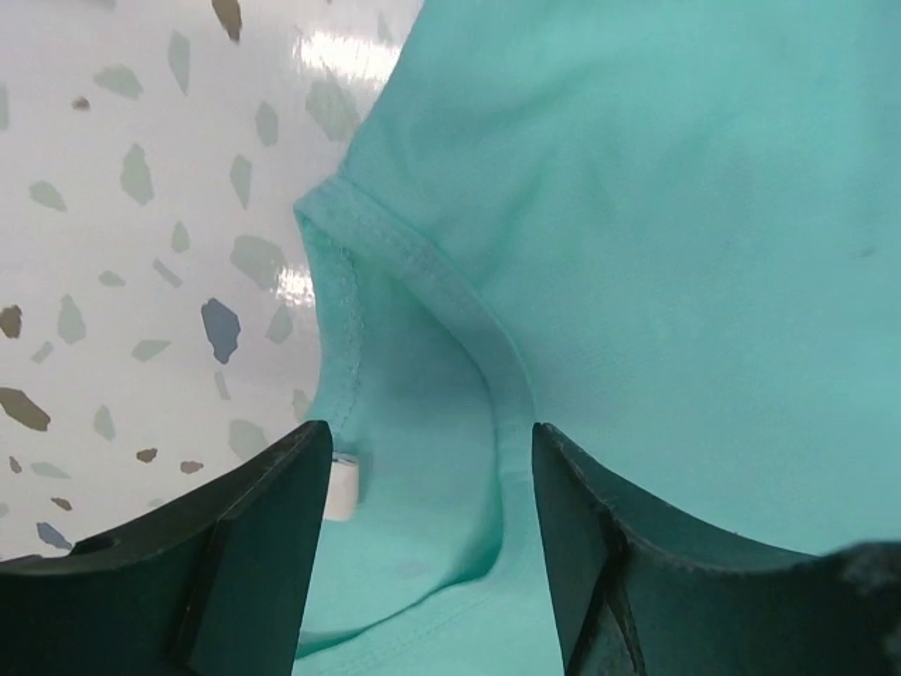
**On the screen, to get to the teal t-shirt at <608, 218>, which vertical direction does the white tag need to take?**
up

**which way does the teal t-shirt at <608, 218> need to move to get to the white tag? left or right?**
left

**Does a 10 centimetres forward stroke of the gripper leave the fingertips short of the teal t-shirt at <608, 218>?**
No

